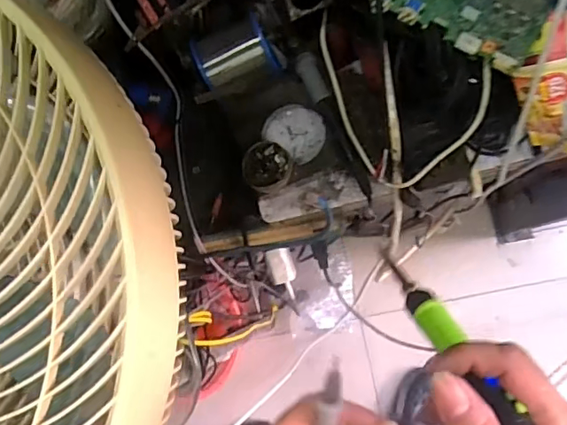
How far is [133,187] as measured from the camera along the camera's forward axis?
0.253 meters

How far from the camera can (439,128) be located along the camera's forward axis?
1.588ft

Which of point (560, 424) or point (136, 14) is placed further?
point (136, 14)

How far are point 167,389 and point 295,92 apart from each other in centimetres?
33.9

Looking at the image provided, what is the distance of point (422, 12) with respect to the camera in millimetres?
423

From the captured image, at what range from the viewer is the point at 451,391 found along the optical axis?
0.278 meters

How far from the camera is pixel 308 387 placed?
1253mm

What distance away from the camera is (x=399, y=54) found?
47.1cm

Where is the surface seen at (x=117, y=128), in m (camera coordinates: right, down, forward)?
(-0.079, -0.040, 0.259)

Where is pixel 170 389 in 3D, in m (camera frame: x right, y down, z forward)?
(-0.057, 0.089, 0.274)

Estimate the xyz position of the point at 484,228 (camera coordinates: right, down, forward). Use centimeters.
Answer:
(47.4, 3.9, 129.3)

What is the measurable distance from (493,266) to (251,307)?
0.596 m

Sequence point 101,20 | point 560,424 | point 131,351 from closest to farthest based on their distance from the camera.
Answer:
1. point 131,351
2. point 560,424
3. point 101,20

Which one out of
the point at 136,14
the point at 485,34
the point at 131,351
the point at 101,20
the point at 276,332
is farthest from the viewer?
the point at 276,332

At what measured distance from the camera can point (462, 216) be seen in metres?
1.286

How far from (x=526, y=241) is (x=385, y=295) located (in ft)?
1.171

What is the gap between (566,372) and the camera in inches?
48.22

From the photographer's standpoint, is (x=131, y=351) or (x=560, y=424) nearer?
(x=131, y=351)

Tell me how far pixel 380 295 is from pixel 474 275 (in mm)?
230

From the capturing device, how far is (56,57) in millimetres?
257

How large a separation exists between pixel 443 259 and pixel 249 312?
0.484m

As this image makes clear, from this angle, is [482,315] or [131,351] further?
[482,315]

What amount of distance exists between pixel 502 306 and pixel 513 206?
300 millimetres
